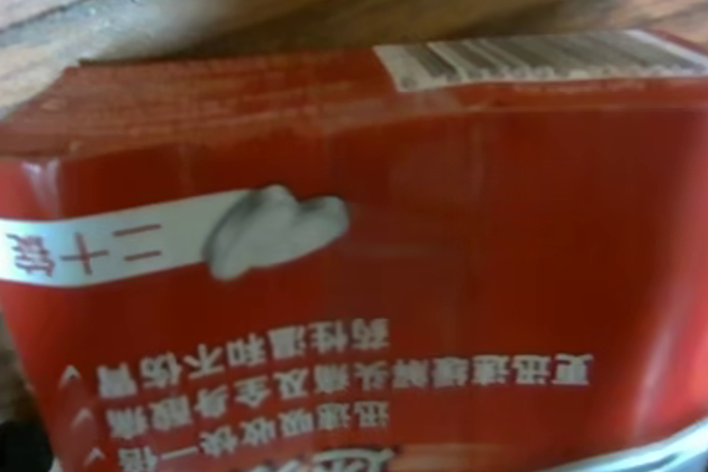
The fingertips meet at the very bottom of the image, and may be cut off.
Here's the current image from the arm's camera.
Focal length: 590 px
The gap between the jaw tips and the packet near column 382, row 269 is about 2.1 in.
